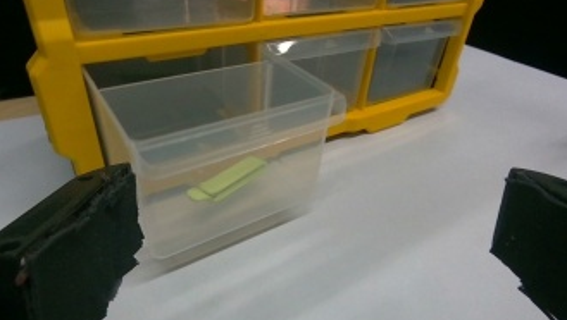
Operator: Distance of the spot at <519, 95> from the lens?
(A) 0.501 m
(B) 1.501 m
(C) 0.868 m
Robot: (A) 0.501 m
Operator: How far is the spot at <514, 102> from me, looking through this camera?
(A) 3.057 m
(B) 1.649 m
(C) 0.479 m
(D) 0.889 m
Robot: (C) 0.479 m
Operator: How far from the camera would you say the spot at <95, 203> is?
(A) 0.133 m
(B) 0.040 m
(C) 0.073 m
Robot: (C) 0.073 m
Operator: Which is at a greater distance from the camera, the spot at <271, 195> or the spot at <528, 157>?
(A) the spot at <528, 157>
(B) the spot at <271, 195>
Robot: (A) the spot at <528, 157>
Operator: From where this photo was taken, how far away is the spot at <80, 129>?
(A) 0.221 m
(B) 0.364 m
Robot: (A) 0.221 m
